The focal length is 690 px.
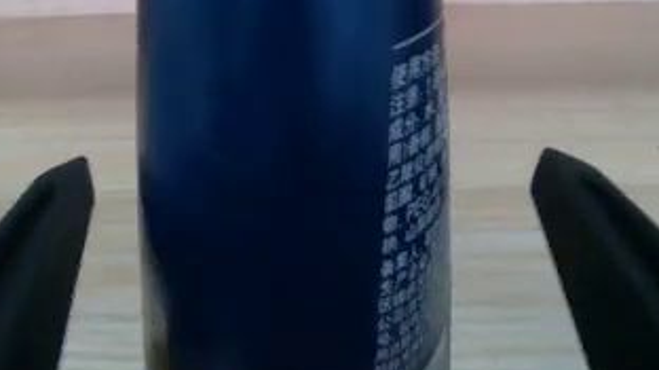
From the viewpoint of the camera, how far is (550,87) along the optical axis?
33.7 cm

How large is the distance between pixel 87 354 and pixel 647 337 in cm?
14.9

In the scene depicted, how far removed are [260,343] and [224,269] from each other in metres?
0.011

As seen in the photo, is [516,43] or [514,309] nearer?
[514,309]

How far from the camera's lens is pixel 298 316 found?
9.1cm

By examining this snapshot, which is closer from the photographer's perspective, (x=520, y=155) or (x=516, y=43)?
(x=520, y=155)

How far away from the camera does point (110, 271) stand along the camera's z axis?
22.3 centimetres

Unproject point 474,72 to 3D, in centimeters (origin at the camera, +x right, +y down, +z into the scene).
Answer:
(7.0, -5.5, 35.3)

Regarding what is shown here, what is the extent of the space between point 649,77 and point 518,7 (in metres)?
0.110

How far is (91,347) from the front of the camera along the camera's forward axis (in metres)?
0.193

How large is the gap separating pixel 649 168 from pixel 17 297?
9.67 inches

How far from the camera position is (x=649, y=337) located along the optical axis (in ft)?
0.305

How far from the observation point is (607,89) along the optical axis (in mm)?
333

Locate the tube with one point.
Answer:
[294, 248]

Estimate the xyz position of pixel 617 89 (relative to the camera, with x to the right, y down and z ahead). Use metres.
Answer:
(0.131, -0.043, 0.333)

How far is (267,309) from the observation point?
0.091 meters

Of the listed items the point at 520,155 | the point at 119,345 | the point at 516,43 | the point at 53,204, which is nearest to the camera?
the point at 53,204

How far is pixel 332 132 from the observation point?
83mm
